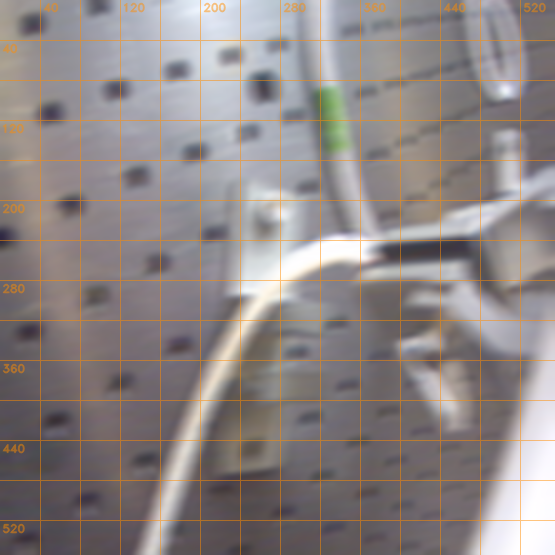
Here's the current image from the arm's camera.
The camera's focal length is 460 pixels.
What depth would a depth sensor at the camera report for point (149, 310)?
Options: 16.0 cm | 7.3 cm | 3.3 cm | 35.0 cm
16.0 cm
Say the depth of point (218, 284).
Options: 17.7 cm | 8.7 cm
17.7 cm
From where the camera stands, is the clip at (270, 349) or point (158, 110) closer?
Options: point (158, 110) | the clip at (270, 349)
point (158, 110)
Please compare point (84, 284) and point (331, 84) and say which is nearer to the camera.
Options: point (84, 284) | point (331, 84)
point (84, 284)
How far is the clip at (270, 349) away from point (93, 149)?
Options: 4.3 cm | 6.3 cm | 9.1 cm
9.1 cm
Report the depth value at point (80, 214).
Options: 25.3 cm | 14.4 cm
14.4 cm
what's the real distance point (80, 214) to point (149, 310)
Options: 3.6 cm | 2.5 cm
3.6 cm
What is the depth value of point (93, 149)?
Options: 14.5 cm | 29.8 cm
14.5 cm
